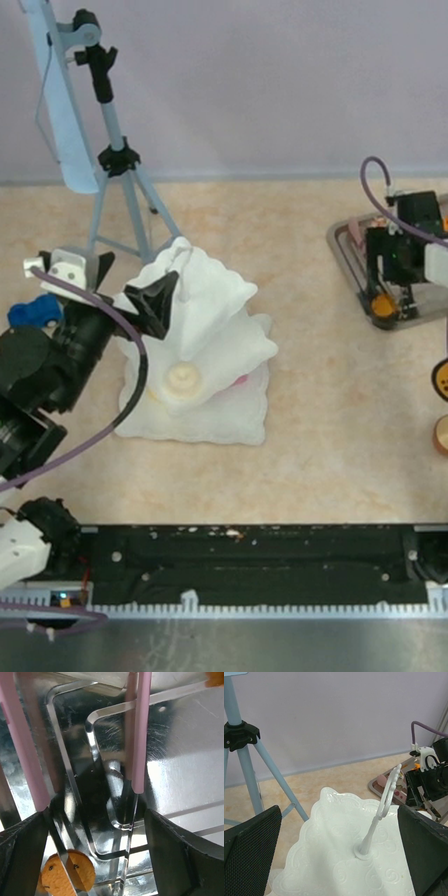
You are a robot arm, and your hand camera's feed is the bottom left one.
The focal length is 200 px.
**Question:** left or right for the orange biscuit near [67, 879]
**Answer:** That's left.

